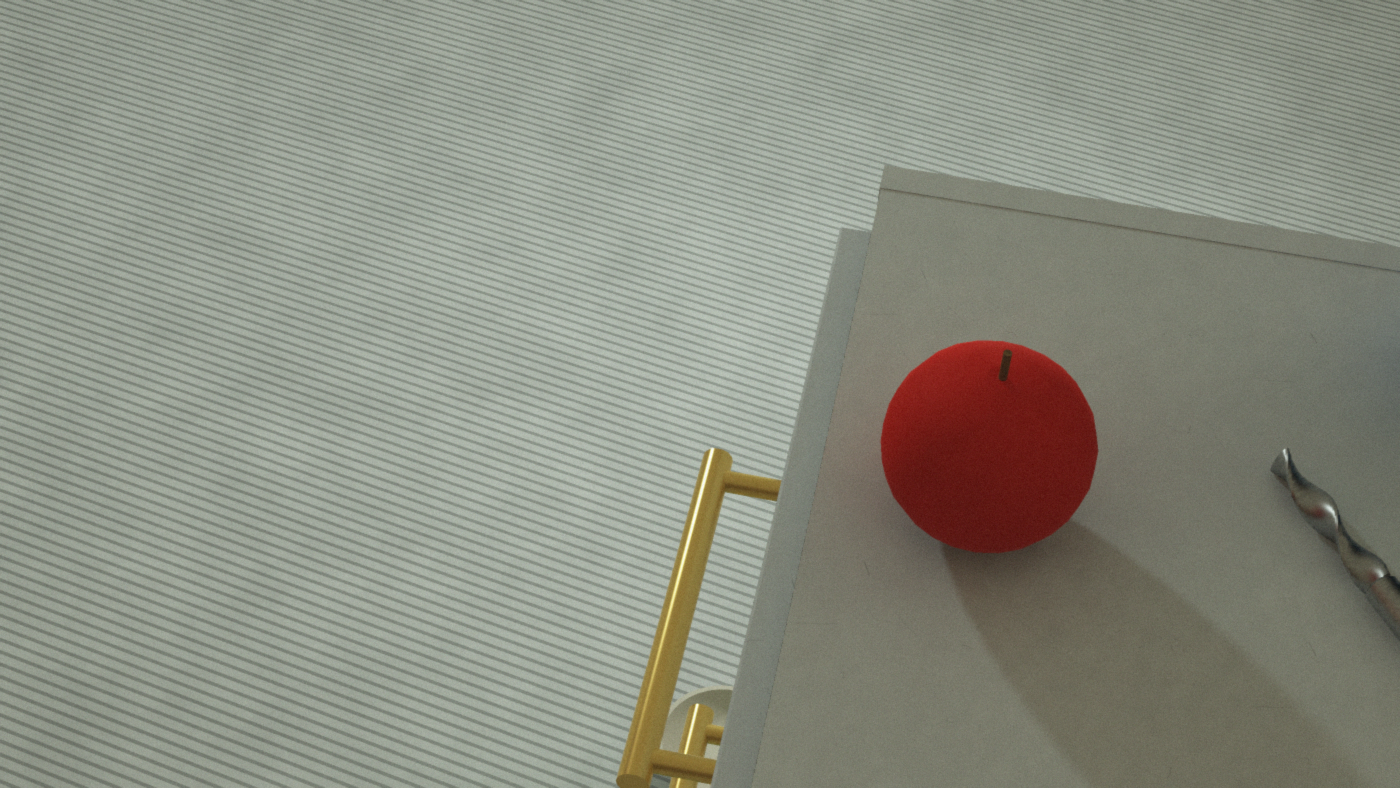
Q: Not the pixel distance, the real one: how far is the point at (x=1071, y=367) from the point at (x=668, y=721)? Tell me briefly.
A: It's about 2.3 ft.
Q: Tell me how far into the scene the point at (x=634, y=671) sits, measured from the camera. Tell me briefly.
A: The point at (x=634, y=671) sits about 4.5 ft away.
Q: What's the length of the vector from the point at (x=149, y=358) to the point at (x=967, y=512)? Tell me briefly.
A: 3.5 ft
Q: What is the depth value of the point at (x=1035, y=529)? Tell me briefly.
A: Approximately 2.0 ft.
